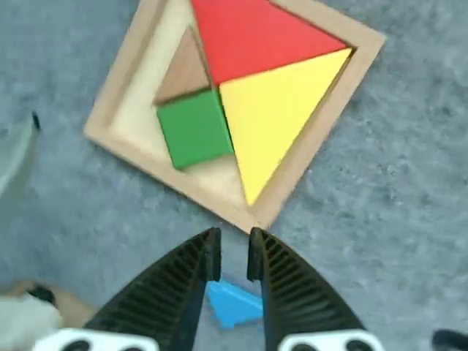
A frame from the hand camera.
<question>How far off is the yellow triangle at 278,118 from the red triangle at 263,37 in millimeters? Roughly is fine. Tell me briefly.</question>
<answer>About 40 mm apart.</answer>
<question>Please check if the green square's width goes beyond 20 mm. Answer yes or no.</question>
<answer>Yes.</answer>
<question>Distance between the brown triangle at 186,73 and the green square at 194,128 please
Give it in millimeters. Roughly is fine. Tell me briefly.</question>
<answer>Estimated: 29 mm.</answer>
